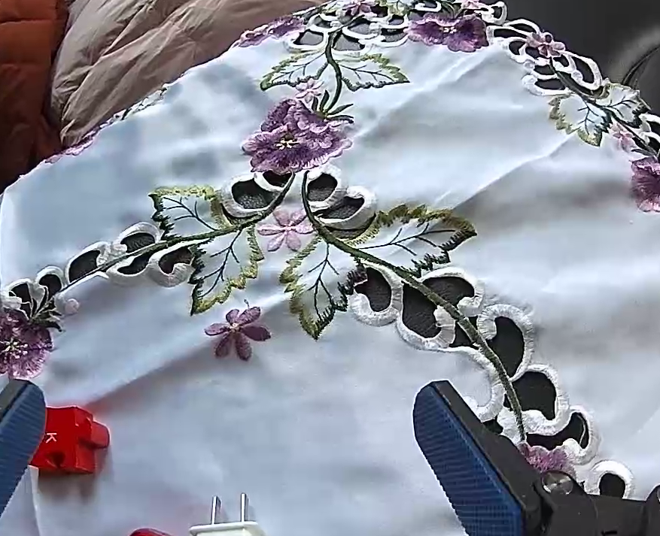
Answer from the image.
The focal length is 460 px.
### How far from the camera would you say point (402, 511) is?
around 6.2 in

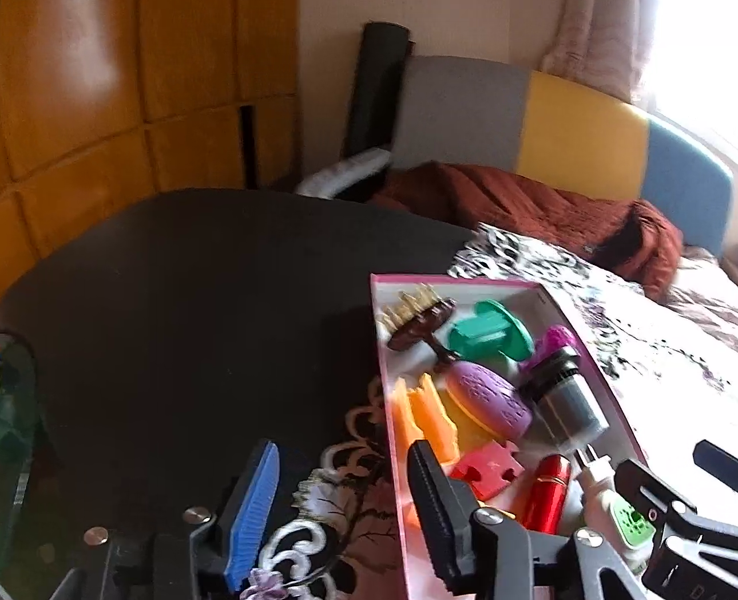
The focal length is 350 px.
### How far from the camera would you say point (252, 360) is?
around 11.0 in

